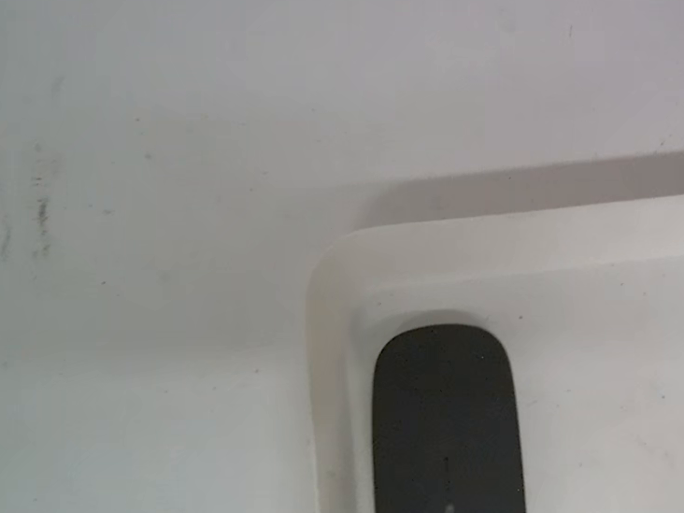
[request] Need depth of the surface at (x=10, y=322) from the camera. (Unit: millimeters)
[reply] Maybe 304 millimeters.
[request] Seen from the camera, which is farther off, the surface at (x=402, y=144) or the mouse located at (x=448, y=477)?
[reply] the surface at (x=402, y=144)
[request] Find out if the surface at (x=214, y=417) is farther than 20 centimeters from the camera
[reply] yes
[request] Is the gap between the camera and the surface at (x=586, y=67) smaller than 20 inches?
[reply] yes
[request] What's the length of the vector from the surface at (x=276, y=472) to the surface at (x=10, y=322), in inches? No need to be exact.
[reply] My estimate is 5 inches.
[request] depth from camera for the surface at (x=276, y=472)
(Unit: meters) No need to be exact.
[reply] 0.26 meters or so.
